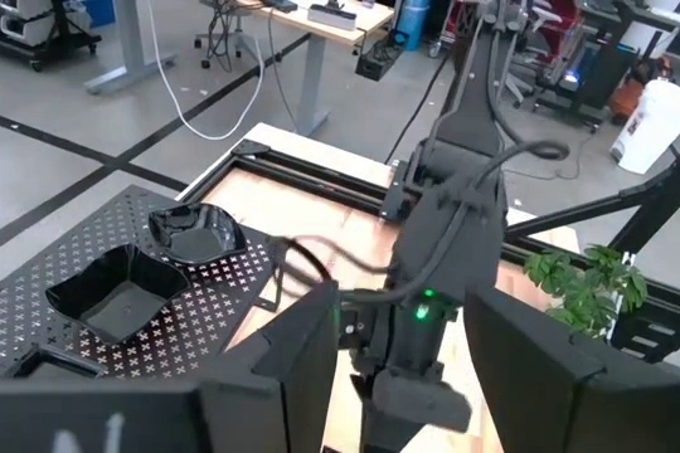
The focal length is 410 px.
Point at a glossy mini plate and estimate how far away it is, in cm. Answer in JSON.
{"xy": [113, 296], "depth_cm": 38.6}
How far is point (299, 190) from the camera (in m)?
0.787
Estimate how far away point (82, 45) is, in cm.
261.4
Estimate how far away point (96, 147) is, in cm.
203.6
